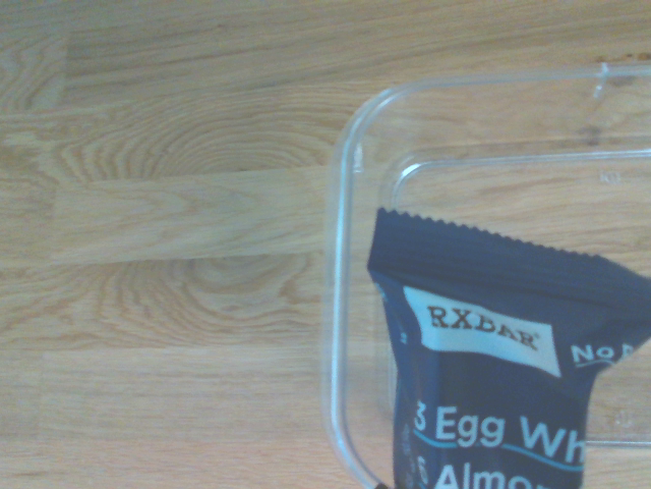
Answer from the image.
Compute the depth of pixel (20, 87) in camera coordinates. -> Estimated at 40.0 cm.
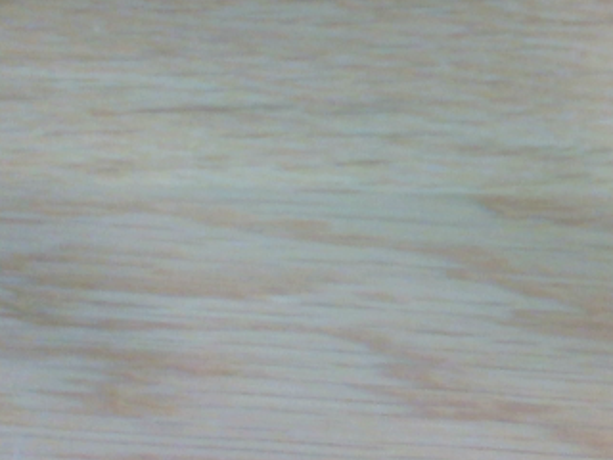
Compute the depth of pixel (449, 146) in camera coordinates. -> Estimated at 20.3 cm.
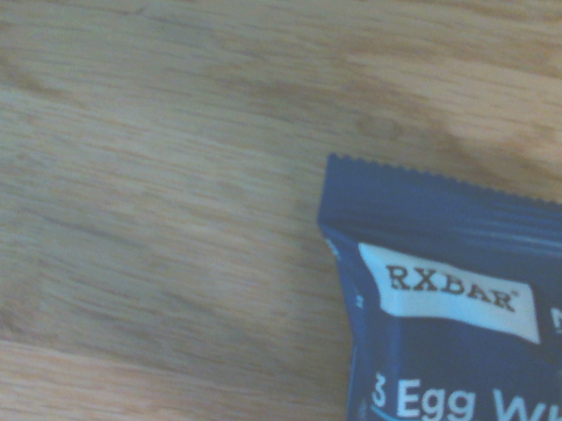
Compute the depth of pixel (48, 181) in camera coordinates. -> Estimated at 14.2 cm.
